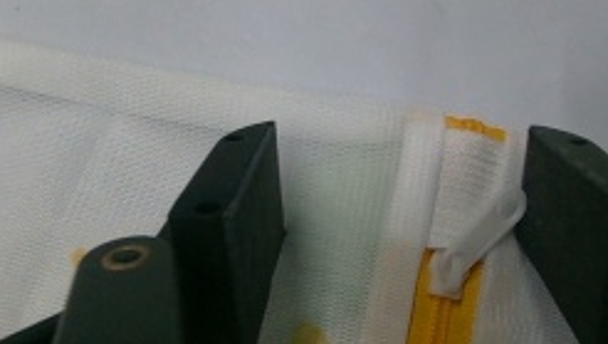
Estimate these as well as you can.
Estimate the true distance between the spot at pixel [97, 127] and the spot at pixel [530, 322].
3.8 in

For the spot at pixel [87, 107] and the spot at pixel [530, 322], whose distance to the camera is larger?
the spot at pixel [87, 107]

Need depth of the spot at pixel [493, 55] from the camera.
4.7 in

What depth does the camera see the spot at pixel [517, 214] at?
3.9 in

